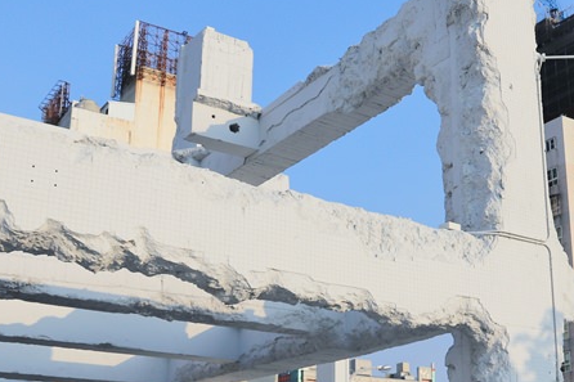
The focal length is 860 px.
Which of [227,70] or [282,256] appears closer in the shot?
[282,256]

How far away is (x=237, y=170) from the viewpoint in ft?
44.3

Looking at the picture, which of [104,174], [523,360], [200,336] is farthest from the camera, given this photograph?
[200,336]

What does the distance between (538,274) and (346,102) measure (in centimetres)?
370

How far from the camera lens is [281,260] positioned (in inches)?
278

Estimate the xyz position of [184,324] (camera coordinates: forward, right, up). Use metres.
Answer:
(12.13, -1.43, -1.89)

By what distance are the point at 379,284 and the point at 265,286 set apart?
1111 mm

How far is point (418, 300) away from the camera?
25.1 ft

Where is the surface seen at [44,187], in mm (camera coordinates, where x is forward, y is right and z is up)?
(6217, -1689, 16)

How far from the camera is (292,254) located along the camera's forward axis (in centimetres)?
713

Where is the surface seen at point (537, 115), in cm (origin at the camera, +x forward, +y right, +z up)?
(937, 276, 84)

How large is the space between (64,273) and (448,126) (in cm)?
431

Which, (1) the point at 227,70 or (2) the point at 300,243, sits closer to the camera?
(2) the point at 300,243

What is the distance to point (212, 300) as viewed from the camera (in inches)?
357

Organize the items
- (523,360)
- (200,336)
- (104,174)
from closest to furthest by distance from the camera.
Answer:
(104,174) → (523,360) → (200,336)

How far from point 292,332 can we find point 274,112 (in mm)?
3814

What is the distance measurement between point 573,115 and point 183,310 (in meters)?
56.3

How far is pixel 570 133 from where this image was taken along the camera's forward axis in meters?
52.5

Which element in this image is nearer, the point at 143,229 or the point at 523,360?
the point at 143,229

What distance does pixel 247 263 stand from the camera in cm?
685

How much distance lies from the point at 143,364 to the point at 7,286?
26.1ft

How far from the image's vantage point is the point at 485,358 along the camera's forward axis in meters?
8.18

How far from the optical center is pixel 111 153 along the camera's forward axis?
6563 millimetres
